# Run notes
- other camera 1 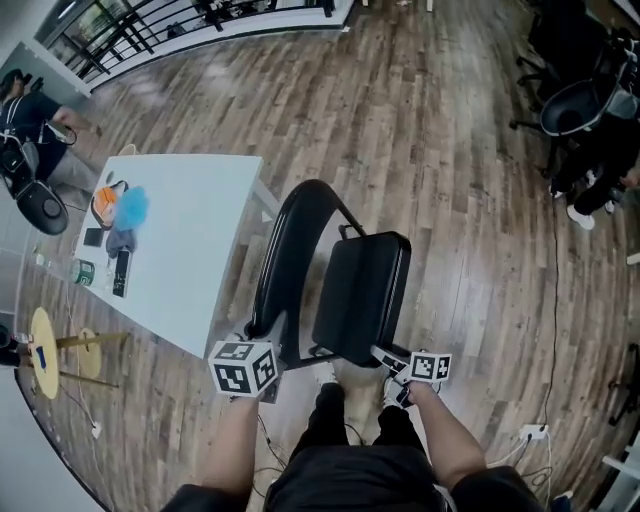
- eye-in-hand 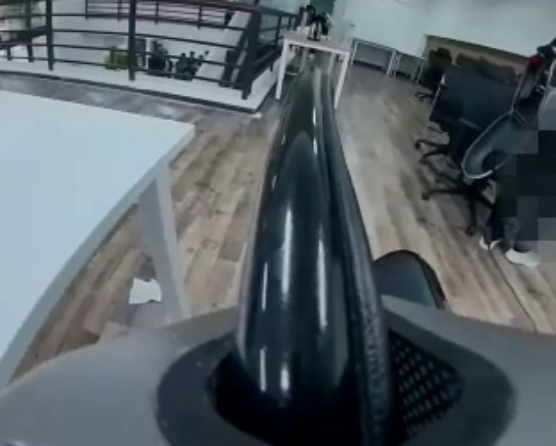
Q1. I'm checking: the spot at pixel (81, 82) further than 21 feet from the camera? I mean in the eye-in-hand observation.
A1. No.

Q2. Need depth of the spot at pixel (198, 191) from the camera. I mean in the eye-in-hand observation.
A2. 5.3 feet.

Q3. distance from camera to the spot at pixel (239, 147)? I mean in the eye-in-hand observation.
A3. 6.8 feet.

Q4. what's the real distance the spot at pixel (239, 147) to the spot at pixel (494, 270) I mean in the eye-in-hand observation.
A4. 6.6 feet.

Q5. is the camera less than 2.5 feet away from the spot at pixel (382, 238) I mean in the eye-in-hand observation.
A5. No.

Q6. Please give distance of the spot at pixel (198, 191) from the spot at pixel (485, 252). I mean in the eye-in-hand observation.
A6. 6.1 feet.

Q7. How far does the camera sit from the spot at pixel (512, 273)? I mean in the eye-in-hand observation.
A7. 4.4 feet.

